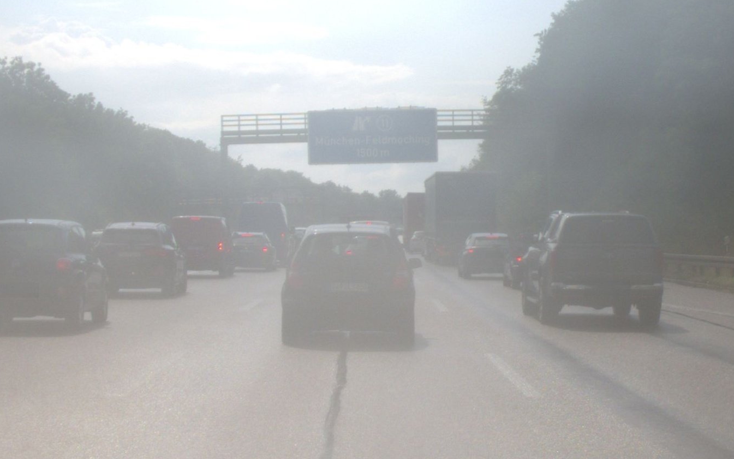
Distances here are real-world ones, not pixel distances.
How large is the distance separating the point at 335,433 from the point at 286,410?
1.56 meters

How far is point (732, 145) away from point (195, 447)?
60872mm

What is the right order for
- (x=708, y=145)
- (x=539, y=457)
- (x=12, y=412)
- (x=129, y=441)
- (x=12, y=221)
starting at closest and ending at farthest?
(x=539, y=457) → (x=129, y=441) → (x=12, y=412) → (x=12, y=221) → (x=708, y=145)

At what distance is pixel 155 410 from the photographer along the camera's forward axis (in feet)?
50.3

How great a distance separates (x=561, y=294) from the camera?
28609 millimetres

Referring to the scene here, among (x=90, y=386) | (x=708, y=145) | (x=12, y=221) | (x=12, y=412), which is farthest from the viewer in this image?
(x=708, y=145)

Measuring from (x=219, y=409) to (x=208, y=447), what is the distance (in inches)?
97.4

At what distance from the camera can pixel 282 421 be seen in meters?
14.8

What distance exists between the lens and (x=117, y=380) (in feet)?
60.8

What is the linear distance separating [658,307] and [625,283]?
24.4 inches

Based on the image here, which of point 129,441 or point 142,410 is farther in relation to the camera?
point 142,410

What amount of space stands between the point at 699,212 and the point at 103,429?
65262 millimetres

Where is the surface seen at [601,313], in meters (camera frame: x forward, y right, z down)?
(28.53, 3.58, 1.28)

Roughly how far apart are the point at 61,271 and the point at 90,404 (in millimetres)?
11116

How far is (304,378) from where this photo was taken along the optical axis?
19097 mm

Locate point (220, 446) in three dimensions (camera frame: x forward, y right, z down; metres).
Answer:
(12.93, -1.01, 1.49)

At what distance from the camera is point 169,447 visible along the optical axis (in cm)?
1260

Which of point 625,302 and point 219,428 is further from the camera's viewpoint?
point 625,302

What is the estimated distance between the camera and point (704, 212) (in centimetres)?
7484

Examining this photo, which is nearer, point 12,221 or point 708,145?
point 12,221

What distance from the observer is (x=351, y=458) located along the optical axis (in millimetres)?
12416

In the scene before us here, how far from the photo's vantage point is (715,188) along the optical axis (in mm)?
75007

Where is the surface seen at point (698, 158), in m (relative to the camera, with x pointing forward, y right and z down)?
(76.13, 13.50, -2.88)
